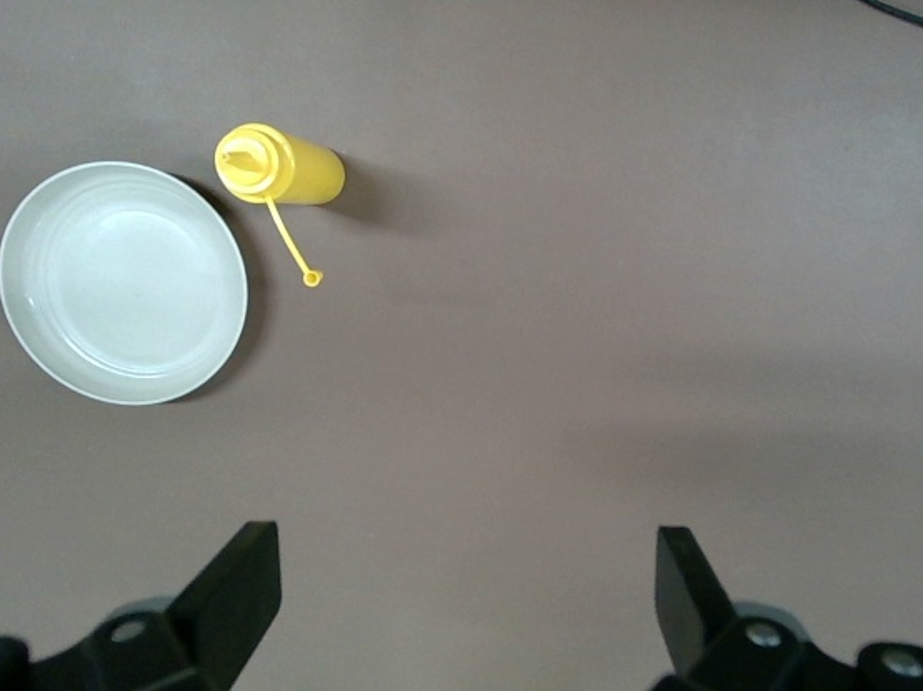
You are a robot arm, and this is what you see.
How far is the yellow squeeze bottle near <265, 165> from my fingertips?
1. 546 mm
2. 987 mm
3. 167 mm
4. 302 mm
4.
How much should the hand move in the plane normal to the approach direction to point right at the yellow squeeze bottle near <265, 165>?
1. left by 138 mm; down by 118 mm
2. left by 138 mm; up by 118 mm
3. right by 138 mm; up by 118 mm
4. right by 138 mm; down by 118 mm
2.
